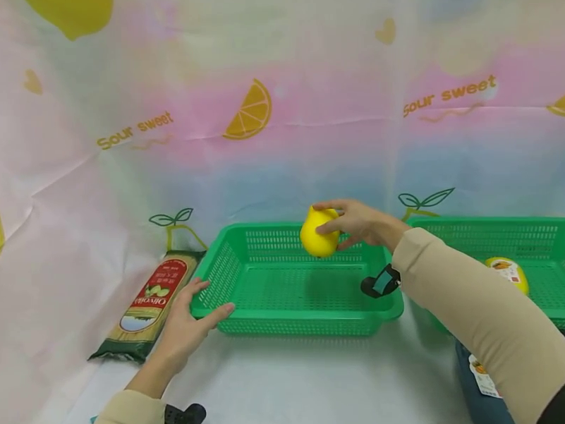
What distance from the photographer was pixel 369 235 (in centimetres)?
44.8

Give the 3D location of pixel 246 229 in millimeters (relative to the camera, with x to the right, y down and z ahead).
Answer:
(-72, 40, 682)

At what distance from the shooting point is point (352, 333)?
0.533 metres

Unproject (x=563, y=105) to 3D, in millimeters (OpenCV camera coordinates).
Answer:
(431, -183, 476)

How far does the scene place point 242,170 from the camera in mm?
647

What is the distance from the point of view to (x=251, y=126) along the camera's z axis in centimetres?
60.8

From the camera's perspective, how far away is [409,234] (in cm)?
37.5

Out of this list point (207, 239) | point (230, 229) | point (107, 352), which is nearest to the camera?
point (107, 352)

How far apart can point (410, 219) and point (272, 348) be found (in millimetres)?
368

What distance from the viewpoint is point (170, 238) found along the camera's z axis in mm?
775

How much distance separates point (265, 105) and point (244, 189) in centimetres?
18.4

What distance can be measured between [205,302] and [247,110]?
37.4 centimetres

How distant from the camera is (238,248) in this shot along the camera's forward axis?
2.321 feet

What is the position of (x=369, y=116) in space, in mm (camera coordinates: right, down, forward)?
(152, -186, 571)

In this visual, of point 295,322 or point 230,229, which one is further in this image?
point 230,229

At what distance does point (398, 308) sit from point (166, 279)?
0.453 metres

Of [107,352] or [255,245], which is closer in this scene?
[107,352]

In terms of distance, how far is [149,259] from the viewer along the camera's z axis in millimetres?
722

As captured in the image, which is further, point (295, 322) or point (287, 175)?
point (287, 175)

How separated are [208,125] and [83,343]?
1.437ft

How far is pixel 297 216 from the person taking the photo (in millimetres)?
690

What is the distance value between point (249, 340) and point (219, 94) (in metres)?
0.464

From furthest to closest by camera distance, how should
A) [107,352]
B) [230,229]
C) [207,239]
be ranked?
[207,239] > [230,229] > [107,352]
